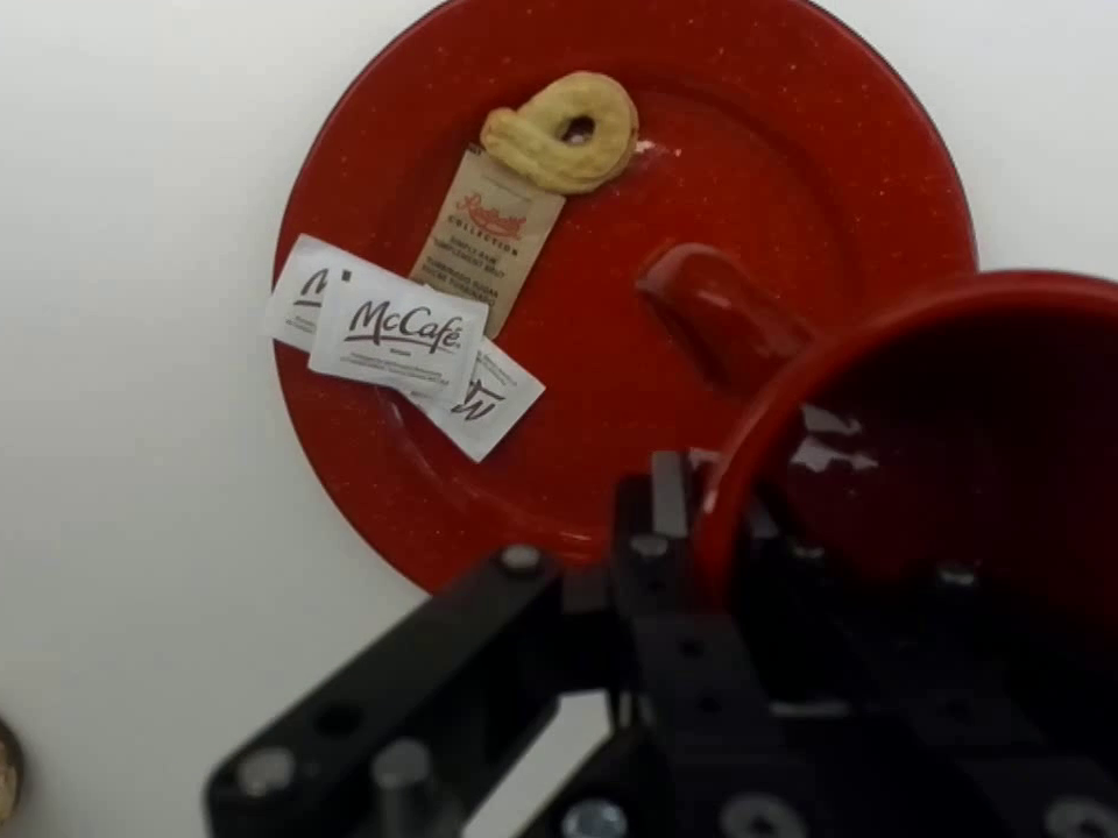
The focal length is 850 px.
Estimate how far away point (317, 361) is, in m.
0.338
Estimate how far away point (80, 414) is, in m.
0.381
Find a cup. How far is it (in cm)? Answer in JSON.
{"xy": [1003, 466], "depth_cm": 17.7}
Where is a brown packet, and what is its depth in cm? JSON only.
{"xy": [492, 238], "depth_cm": 33.5}
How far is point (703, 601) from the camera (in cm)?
11.6
